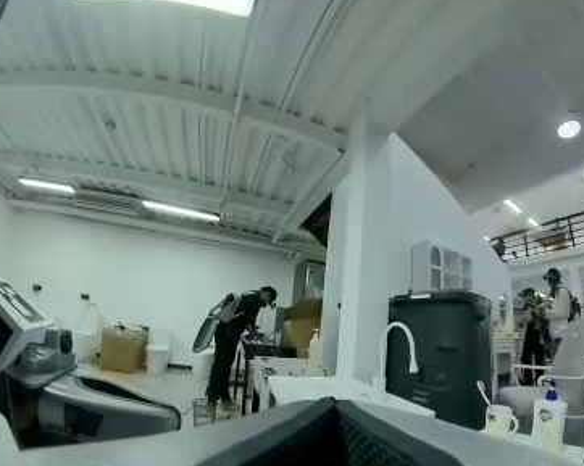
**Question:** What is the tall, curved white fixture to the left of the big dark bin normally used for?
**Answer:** It looks like a faucet, which is normally used for running water into a sink.

**Question:** Which is closer: the point at (x=502, y=420), point (x=187, y=184)?
**Answer:** the point at (x=502, y=420)

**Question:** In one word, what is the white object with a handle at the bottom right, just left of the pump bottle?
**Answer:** Mug

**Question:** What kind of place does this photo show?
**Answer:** It shows a large indoor space with white walls and a white corrugated ceiling.

